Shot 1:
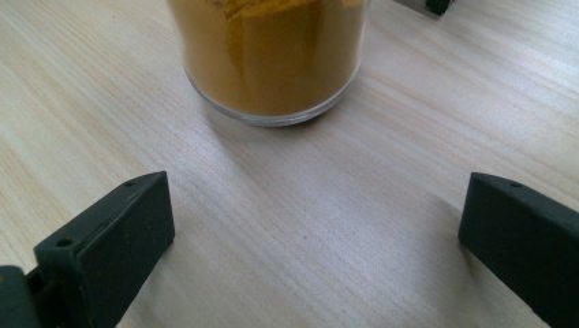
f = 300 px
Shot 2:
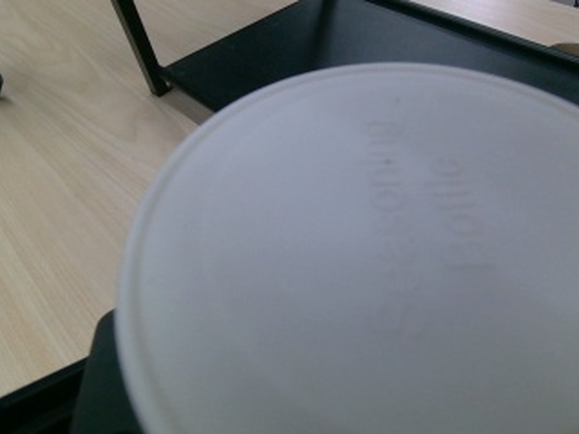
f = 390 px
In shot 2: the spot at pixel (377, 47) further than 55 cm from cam no
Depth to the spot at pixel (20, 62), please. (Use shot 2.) approximately 34.0 cm
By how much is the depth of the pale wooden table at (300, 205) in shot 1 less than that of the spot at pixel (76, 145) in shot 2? 14.7 cm
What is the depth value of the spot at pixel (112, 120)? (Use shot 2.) approximately 27.9 cm
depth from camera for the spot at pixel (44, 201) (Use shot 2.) approximately 23.4 cm
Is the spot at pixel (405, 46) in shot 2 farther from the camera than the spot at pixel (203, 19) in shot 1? yes
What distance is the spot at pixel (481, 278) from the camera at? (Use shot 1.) approximately 10.6 cm
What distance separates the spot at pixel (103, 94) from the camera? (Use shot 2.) approximately 30.0 cm
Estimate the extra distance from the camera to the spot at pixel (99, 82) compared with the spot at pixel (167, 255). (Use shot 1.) approximately 3.9 cm
